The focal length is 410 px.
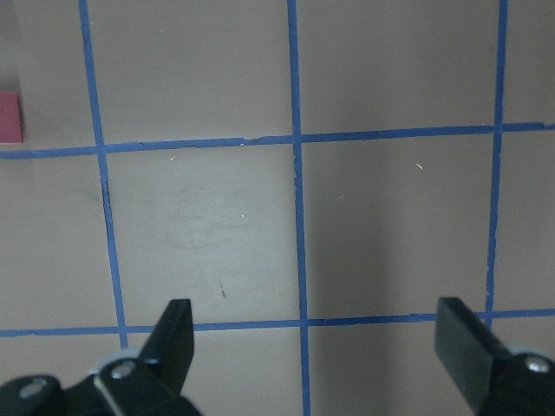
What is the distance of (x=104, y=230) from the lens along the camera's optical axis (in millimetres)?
511

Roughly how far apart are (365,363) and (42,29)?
22.53 inches

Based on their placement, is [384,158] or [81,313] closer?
[384,158]

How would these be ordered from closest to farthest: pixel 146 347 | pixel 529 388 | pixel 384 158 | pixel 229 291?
pixel 529 388, pixel 146 347, pixel 384 158, pixel 229 291

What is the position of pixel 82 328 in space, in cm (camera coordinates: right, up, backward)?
(-26.7, -16.2, -53.5)

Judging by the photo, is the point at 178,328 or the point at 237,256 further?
the point at 237,256

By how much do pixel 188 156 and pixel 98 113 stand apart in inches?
4.65

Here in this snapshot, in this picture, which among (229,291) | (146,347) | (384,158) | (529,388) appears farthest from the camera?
(229,291)

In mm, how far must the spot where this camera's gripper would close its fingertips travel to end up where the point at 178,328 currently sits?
56

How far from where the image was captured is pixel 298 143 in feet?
1.60

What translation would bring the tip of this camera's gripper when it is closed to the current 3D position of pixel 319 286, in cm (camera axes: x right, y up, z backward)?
(3.3, -6.3, -36.0)

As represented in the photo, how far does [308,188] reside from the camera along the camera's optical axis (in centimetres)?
49.8

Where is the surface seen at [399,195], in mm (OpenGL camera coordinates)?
(140, 14, -497)

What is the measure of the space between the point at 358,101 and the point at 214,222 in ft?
0.75

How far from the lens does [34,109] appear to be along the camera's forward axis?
1.594 feet

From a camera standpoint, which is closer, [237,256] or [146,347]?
[146,347]

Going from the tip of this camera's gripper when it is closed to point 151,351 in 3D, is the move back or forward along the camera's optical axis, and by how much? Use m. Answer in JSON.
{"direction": "back", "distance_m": 0.049}

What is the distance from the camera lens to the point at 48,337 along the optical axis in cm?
53.7

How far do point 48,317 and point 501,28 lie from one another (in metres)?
0.66

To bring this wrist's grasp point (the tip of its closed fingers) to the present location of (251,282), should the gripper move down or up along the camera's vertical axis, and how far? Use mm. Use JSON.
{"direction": "down", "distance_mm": 59}

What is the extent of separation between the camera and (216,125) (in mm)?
486

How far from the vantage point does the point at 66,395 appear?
9.8 centimetres

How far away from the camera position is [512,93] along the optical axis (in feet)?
1.55

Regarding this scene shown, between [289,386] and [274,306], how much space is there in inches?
4.59

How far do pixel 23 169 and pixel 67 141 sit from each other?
67 millimetres

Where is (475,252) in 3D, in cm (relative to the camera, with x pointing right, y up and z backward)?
(24.0, -5.8, -50.8)

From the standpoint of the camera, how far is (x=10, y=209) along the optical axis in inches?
19.98
